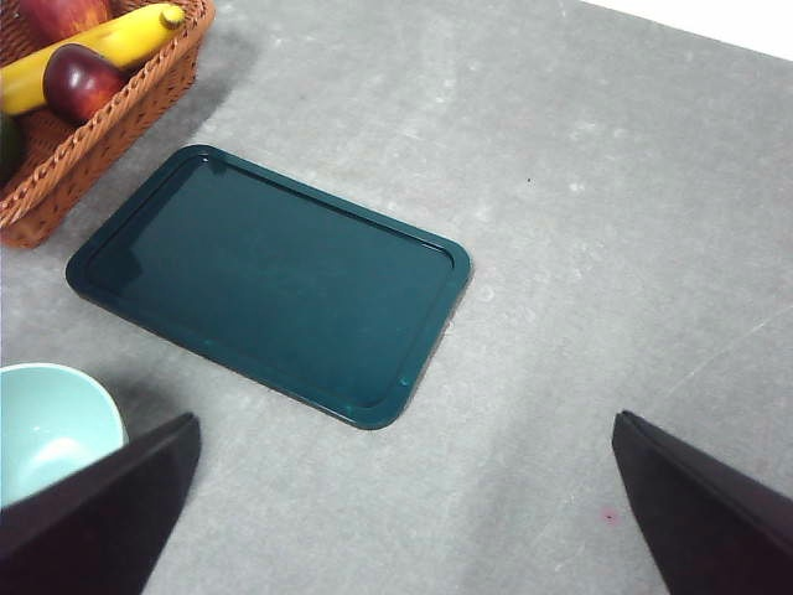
(1) Is the basket located at (x=67, y=158) left of the claw?
Solution: yes
(2) left or right: gripper position relative to the bowl located at (x=62, y=424) in the image?
Solution: right
(3) Which way across the photo must the basket located at (x=67, y=158) be dragged so that it reaches the dark green tray located at (x=324, y=298)? Answer right or left.
Solution: right
(4) From what you can see on screen, is the basket located at (x=67, y=158) up or down from the dark green tray located at (x=324, y=298)?
Solution: up
(5) To be placed on the basket located at (x=67, y=158), does the bowl located at (x=62, y=424) have to go down or up in the frame?
Solution: up
